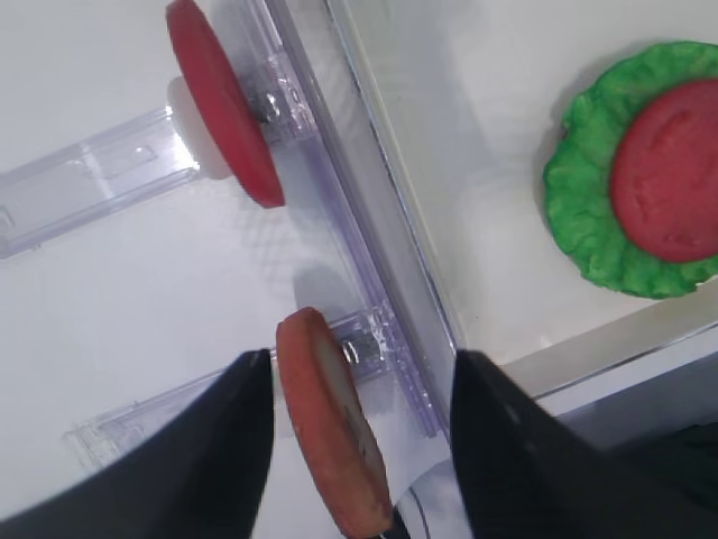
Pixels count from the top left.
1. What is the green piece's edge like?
Wavy and ruffled
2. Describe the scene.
A clear plastic rack on a white surface holds a red disc and a reddish-brown disc on edge. To the right, a white tray holds a ruffled green piece that looks like lettuce, with a round red piece on top. Two dark, blurry gripper fingers reach in from the bottom.
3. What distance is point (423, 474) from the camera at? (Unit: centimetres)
32.5 cm
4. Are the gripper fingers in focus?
No, the dark fingers at the bottom are blurry.
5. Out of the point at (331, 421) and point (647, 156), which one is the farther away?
point (647, 156)
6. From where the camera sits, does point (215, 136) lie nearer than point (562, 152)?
yes
